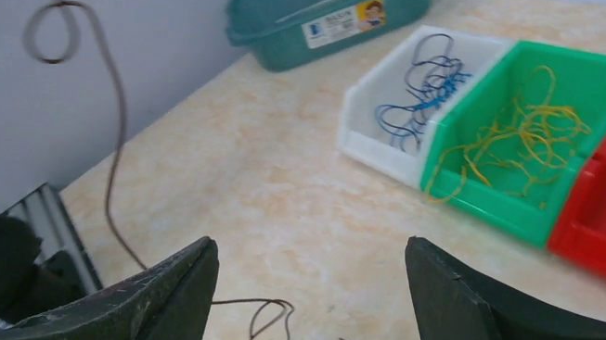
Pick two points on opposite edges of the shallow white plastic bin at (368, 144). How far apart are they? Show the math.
Real size ≈ 18.6 cm
Edge pixels: (366, 164), (455, 30)
Apparent size = √((455 − 366)² + (164 − 30)²) = 161 px
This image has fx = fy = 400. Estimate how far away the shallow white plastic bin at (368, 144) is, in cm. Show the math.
Depth = focal length × real size / apparent size = 400 × 18.6 / 161 = 46.2 cm
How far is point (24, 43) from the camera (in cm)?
58.5
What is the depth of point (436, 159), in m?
0.37
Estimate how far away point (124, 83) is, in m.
0.69
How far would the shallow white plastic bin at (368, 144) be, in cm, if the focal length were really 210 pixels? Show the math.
Depth = focal length × real size / apparent size = 210 × 18.6 / 161 = 24.3 cm
